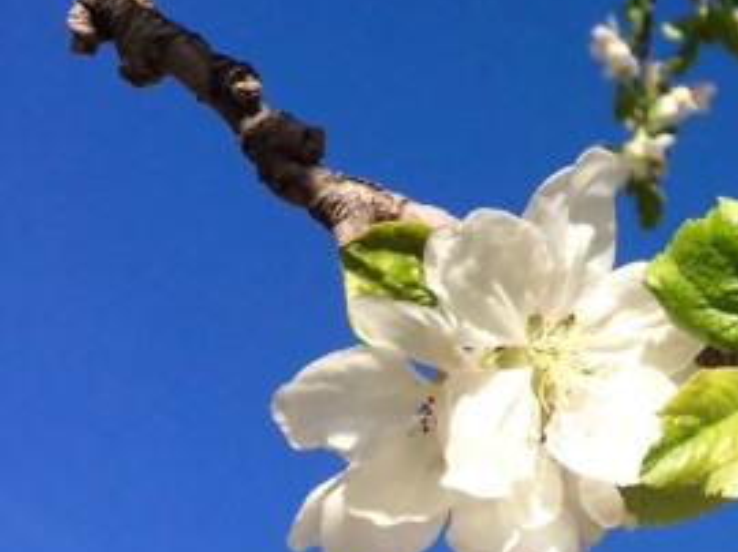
### need distance the white petal located at (x=578, y=225) to the white flower located at (x=493, y=397)
Answer in a sentence.
Measured in 3D, the distance from the white petal located at (x=578, y=225) to the white flower located at (x=493, y=397) is 2.5 cm.

### At what distance from the camera does the white petal located at (x=578, y=225) appear? Answer in a sentence.
Relative to the camera, the white petal located at (x=578, y=225) sits at a depth of 26.7 cm.

### What's the depth of the white flower located at (x=493, y=397) in this frame? Answer in a sentence.
Looking through the camera, the white flower located at (x=493, y=397) is about 25.1 cm away.

